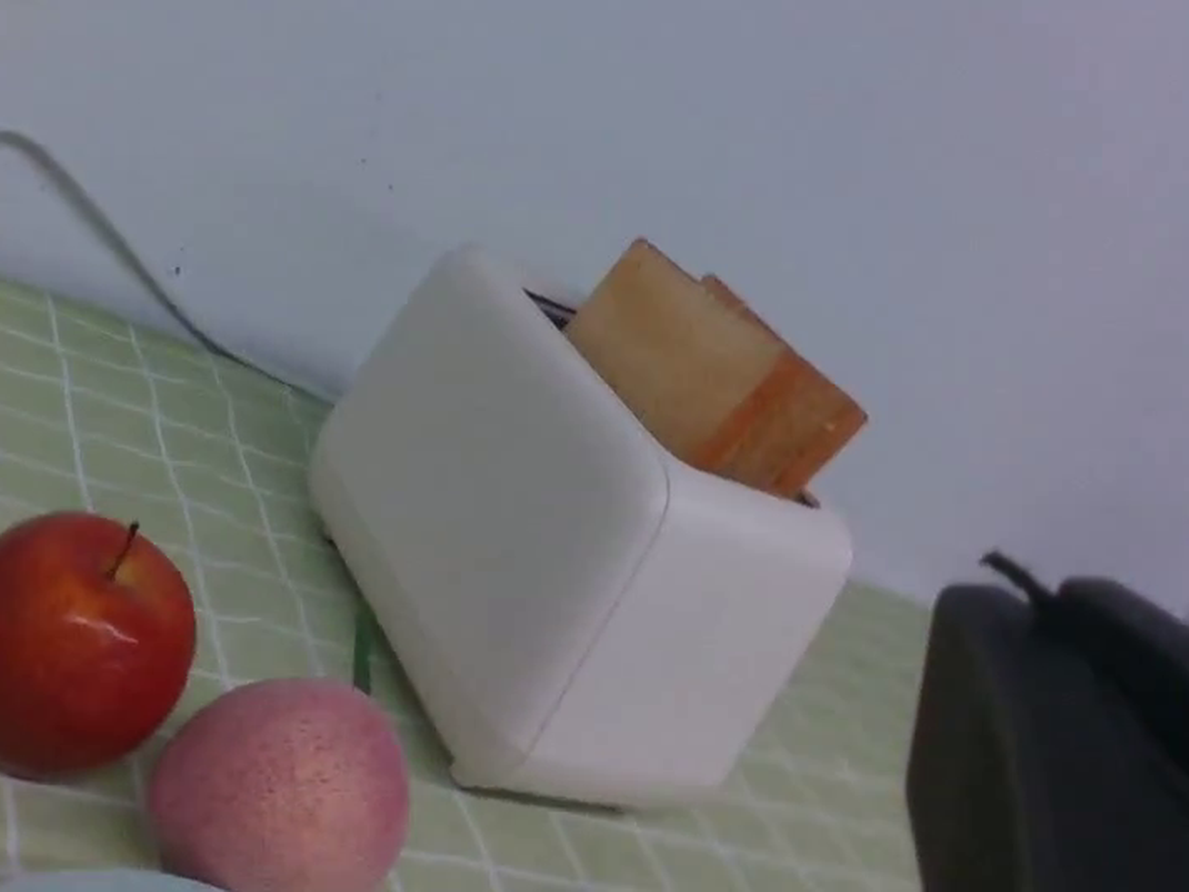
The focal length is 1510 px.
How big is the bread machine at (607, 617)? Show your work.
True size ≈ 24.1 cm
Edges: (332, 412), (756, 728)
Size in the image = √((756 − 332)² + (728 − 412)²) = 529 px
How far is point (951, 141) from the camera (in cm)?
98.1
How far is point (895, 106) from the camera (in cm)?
95.4
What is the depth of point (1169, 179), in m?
1.050
